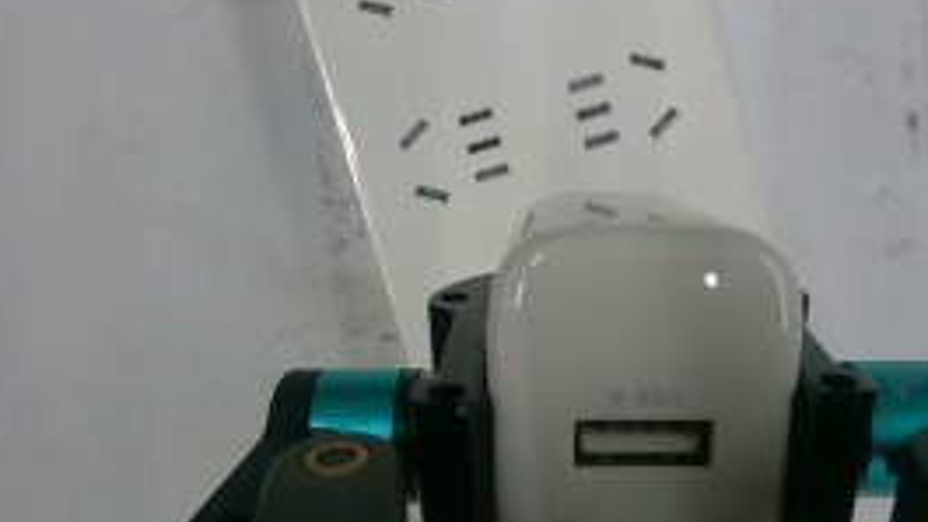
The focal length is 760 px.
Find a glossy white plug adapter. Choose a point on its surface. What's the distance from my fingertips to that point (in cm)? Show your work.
Where the fingertips would meet: at (608, 422), depth ≈ 11.2 cm
Glossy white plug adapter: at (646, 310), depth ≈ 8.6 cm
Forward = object depth − fingertip depth = 8.6 − 11.2 = -2.6 cm
Right of the fingertips ≈ 0.2 cm
Down from the fingertips ≈ -1.4 cm
Distance = √(forward² + right² + down²) = √((-2.6)² + 0.2² + (-1.4)²) = 3.0 cm
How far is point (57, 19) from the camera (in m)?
0.197
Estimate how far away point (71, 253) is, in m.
0.203
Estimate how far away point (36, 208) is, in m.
0.202
